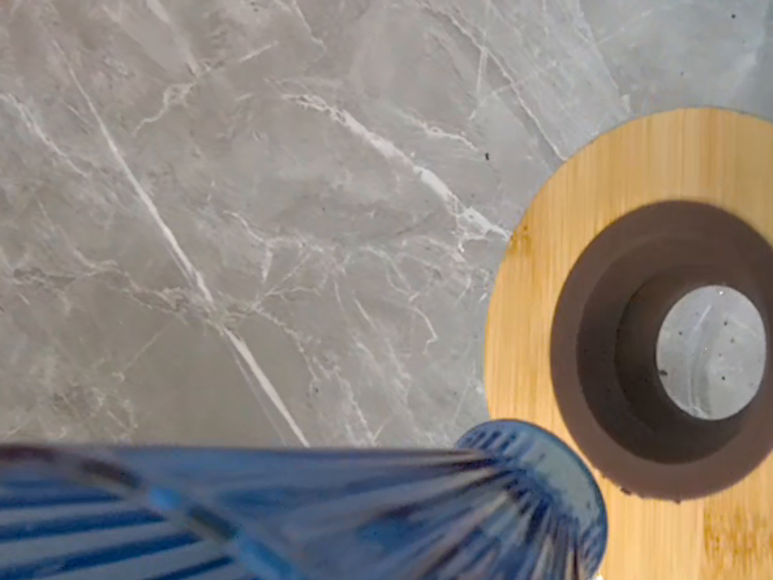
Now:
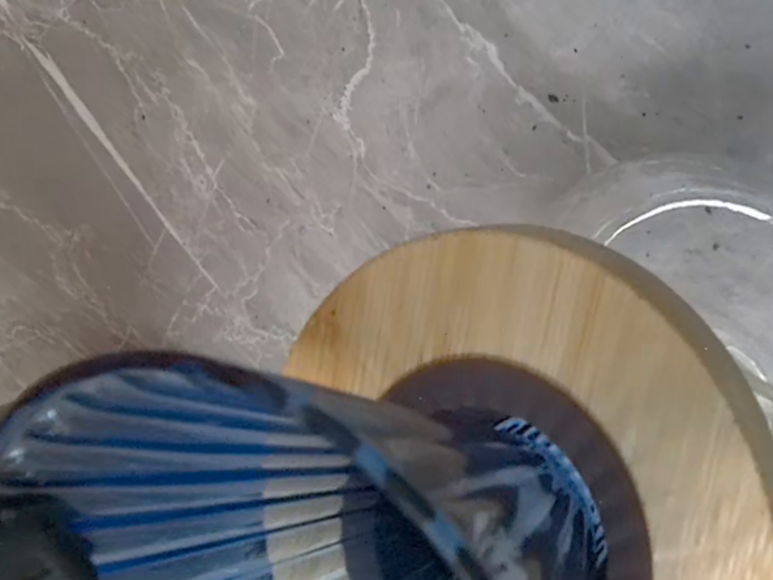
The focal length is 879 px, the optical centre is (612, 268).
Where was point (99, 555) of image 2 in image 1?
moved
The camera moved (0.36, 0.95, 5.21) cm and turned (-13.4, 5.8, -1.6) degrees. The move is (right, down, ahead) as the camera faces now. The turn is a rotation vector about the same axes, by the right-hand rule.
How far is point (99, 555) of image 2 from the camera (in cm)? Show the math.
Same point in image 1: it moved, so can't triangulate
Depth ≈ 11.9 cm
